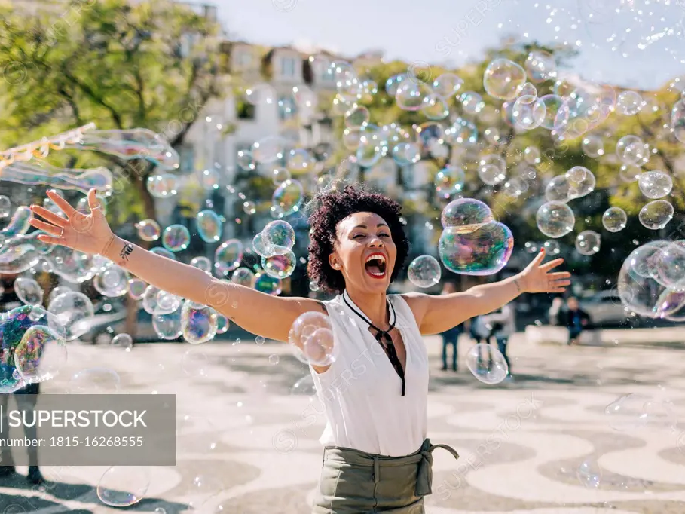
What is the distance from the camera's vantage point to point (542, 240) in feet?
70.9

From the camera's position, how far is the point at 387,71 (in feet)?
65.1

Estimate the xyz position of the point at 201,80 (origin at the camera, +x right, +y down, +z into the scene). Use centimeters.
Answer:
(-332, -416, 1755)

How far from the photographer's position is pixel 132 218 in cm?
2217

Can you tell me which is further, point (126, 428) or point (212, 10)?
point (212, 10)

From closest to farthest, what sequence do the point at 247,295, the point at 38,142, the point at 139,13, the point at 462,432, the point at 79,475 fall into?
the point at 247,295, the point at 38,142, the point at 79,475, the point at 462,432, the point at 139,13

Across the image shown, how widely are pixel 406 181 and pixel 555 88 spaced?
1720 centimetres

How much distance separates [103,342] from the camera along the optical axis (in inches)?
725

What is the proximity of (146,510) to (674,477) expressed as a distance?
3.50 metres

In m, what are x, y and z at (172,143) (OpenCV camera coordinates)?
(-4.03, -2.68, 17.61)

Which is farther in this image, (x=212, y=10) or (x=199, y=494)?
(x=212, y=10)

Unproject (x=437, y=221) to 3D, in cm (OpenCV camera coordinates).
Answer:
(273, -103, 2144)

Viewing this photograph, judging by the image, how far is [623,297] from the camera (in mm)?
4579

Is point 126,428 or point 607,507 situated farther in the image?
point 126,428

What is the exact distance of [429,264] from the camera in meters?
4.89

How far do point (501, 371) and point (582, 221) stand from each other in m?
16.1

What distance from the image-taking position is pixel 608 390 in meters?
9.49

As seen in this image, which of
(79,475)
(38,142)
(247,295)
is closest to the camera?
(247,295)

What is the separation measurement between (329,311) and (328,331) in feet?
0.27

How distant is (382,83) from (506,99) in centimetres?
1437

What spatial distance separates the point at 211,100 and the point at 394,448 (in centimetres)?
1766

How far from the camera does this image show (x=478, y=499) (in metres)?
4.68

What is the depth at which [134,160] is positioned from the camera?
15599mm
